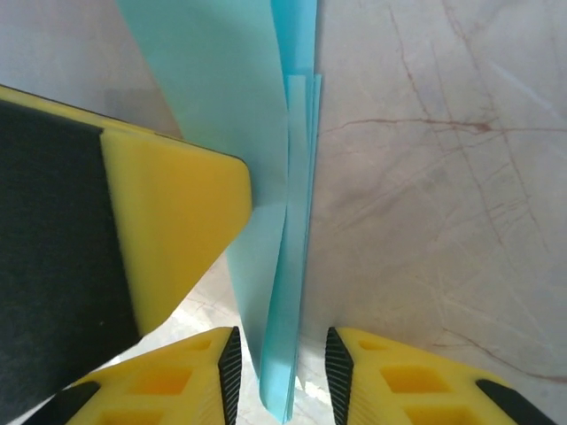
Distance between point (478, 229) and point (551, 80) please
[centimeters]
2.9 cm
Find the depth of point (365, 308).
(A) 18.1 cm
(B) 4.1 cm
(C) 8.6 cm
(C) 8.6 cm
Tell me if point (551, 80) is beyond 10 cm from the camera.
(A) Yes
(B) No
(B) No
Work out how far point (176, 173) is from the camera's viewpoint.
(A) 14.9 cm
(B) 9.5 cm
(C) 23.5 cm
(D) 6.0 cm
(D) 6.0 cm
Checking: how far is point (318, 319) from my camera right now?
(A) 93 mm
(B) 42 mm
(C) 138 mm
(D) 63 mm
(A) 93 mm
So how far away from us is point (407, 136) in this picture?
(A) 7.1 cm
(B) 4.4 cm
(A) 7.1 cm
